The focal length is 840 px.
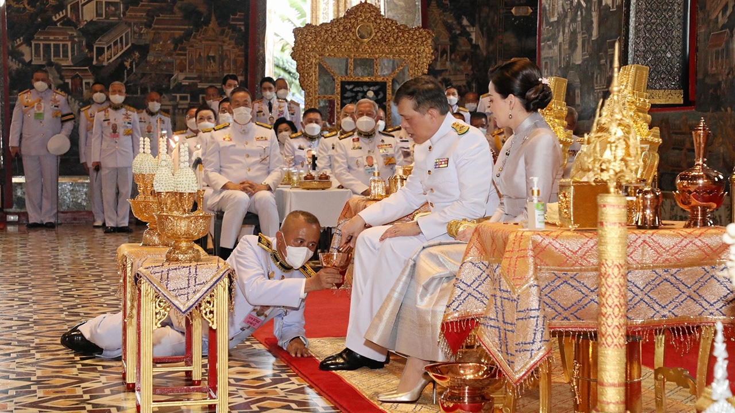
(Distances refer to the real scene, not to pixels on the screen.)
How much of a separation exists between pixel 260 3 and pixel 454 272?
1212 centimetres

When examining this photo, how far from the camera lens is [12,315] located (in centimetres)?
565

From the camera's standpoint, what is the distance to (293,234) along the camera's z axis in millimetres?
4234

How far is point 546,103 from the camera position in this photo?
3.69 m

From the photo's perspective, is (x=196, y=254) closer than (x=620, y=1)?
Yes

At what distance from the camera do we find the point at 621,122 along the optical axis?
2588 millimetres

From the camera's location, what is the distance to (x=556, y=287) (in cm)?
277

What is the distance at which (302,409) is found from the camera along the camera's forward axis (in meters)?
3.60

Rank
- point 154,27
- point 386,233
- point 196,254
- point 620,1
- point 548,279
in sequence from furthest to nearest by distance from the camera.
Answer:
1. point 154,27
2. point 620,1
3. point 386,233
4. point 196,254
5. point 548,279

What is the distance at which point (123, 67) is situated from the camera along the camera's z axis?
14.4 m

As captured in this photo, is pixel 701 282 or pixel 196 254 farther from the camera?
pixel 196 254

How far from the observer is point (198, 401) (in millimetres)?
3477

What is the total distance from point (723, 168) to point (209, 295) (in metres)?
5.84

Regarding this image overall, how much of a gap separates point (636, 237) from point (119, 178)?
11.4 m

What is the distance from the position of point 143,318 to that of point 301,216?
3.81 ft

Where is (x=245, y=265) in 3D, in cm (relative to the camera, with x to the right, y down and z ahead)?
(-63, 30, 434)

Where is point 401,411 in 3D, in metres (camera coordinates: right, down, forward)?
(0.14, 0.87, 3.56)

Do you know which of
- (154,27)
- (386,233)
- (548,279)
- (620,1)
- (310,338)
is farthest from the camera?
(154,27)

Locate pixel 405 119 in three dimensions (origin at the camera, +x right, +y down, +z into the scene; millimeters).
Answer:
(199, -456, 4367)

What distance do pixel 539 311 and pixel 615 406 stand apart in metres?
0.60

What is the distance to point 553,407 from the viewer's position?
358 centimetres

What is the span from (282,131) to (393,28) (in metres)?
2.86

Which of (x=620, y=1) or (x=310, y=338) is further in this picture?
(x=620, y=1)
